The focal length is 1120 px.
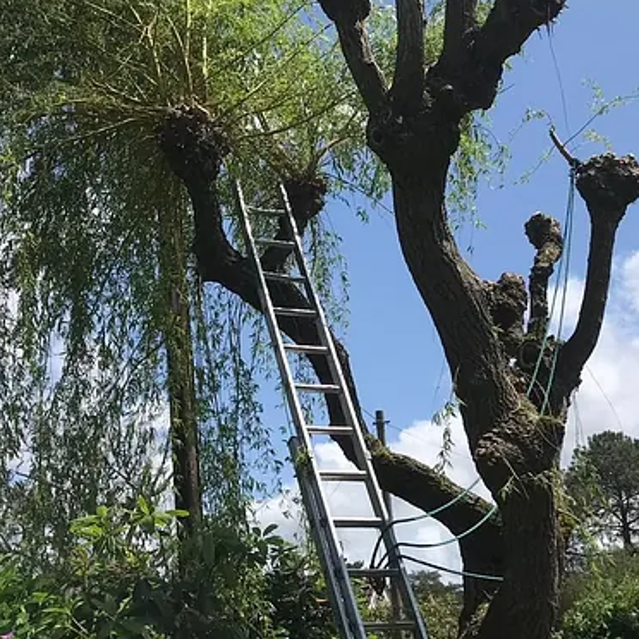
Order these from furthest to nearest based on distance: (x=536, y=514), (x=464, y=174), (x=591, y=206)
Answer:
(x=464, y=174) > (x=591, y=206) > (x=536, y=514)

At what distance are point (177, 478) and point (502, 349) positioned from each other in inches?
63.4

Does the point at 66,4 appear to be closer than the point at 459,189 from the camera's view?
Yes

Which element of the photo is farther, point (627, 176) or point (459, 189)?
point (459, 189)

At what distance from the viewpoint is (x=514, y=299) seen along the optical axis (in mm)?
6006

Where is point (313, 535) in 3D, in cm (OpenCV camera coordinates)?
(-3, 90, 470)

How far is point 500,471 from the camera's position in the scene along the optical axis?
459 centimetres

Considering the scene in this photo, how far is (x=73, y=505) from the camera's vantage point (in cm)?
482

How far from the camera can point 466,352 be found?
4.91m

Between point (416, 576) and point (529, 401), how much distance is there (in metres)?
1.02

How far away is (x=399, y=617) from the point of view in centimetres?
504

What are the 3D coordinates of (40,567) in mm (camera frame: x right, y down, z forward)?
(-1126, 1001, 4543)

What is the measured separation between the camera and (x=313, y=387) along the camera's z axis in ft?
16.0

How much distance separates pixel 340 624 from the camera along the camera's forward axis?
420 cm

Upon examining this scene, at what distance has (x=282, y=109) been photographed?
560 cm

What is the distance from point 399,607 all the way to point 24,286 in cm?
221

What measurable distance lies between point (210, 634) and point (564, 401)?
2084 mm

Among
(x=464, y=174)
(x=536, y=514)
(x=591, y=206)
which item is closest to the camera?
(x=536, y=514)

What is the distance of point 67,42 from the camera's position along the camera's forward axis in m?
5.27

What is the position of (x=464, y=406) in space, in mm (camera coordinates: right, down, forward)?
(625, 373, 4846)

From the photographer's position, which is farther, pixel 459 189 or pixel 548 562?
pixel 459 189

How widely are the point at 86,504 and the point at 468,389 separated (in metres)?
1.71

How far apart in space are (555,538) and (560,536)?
131 mm
